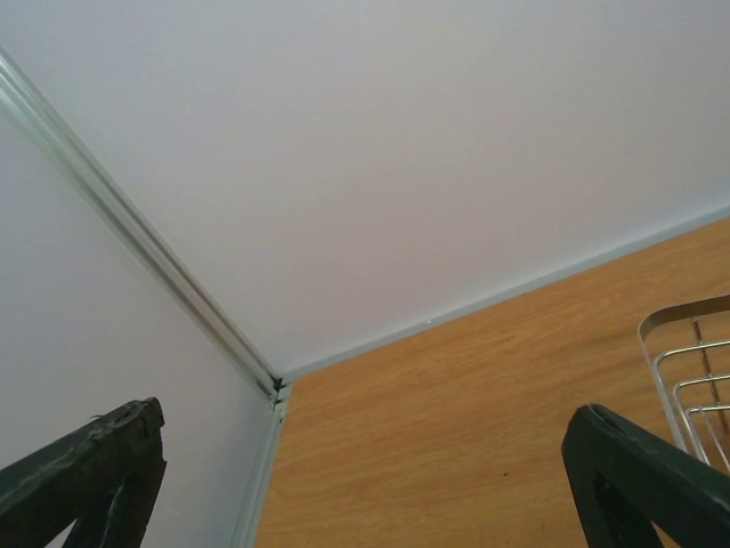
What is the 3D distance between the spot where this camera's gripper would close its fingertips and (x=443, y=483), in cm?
35.4

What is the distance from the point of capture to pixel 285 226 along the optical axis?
0.553 m

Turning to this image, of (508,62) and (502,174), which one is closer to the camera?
(508,62)

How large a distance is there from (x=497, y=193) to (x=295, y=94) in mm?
251

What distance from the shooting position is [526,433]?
1.315ft

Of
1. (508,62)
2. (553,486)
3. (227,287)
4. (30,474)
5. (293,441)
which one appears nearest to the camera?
(30,474)

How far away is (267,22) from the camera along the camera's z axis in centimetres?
43.1

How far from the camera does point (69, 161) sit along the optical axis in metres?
0.494

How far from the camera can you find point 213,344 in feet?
2.009

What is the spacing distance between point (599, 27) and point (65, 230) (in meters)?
0.576

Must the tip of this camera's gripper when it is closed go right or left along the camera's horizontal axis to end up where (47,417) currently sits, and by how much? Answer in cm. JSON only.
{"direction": "left", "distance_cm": 27.4}

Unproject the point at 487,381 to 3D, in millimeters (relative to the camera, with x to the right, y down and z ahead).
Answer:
(133, 117, 471)

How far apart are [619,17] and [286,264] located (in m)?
0.443

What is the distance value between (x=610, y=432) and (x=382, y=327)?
1.830 feet

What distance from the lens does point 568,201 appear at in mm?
517

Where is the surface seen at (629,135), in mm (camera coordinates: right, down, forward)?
(286, -144, 472)

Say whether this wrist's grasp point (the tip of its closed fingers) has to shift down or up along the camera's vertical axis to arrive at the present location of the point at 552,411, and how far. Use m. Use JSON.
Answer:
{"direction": "down", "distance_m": 0.095}

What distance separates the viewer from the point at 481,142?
1.591 ft

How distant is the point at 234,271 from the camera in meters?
0.593

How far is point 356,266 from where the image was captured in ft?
1.903

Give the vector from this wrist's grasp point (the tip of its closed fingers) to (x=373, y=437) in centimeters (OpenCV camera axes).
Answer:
(1.3, 14.8, 39.1)

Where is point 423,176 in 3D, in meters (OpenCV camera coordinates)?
(0.071, -0.107, 0.510)

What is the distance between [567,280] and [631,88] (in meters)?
0.214

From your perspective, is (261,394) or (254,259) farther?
(261,394)

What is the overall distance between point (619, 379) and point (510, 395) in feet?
0.324

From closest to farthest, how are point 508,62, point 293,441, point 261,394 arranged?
1. point 508,62
2. point 293,441
3. point 261,394

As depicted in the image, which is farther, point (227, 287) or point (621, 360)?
point (227, 287)
